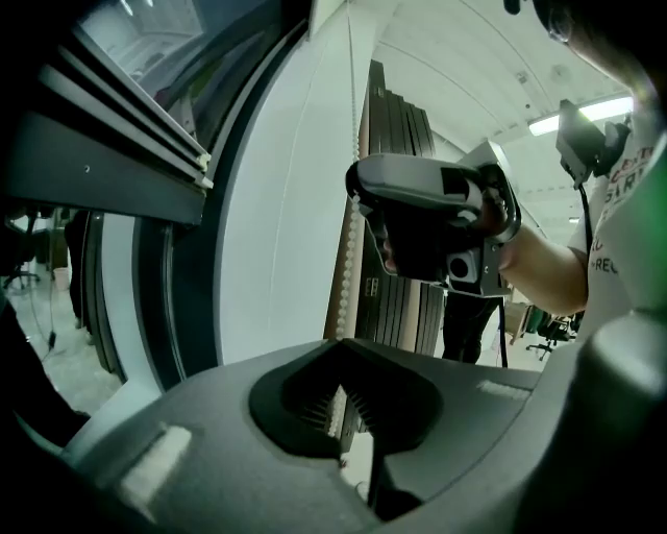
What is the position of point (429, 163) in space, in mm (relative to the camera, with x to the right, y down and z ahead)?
(58, -62, 78)

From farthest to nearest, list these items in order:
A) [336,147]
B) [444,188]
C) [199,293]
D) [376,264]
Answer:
[376,264] > [336,147] > [199,293] > [444,188]

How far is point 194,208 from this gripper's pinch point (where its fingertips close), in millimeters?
326

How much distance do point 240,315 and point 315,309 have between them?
0.561ft

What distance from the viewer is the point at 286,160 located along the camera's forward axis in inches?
11.57

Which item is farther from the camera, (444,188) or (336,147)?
(336,147)

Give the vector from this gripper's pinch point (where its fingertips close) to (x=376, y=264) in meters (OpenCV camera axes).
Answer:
(0.103, -0.055, 0.305)

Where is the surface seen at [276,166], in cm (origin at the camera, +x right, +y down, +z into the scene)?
(-12.5, -21.1, 29.2)

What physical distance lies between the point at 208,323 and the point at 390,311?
0.52m

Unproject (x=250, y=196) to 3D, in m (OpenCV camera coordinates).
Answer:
(-0.176, -0.142, 0.287)

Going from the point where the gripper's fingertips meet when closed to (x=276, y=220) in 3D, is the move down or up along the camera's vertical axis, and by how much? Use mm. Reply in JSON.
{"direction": "up", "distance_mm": 145}

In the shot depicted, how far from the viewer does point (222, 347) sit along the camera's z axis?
0.992 feet

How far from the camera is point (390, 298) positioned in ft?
1.67

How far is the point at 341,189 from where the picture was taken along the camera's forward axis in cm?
32.7

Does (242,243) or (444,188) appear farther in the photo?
(242,243)

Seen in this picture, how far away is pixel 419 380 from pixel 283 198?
1.127ft

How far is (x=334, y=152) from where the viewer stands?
314 millimetres

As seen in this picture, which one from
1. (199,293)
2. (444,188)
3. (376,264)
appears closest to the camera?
(444,188)

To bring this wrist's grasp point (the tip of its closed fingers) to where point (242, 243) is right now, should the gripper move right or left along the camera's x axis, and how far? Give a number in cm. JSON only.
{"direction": "left", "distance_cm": 20.0}

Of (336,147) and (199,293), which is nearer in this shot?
(199,293)

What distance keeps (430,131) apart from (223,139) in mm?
830

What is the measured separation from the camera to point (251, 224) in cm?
29.5

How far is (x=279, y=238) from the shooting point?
0.31 meters

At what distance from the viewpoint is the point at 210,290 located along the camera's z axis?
0.27 m

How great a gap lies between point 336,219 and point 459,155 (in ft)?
8.63

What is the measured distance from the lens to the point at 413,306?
1.854 ft

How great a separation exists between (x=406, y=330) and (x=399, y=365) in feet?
1.95
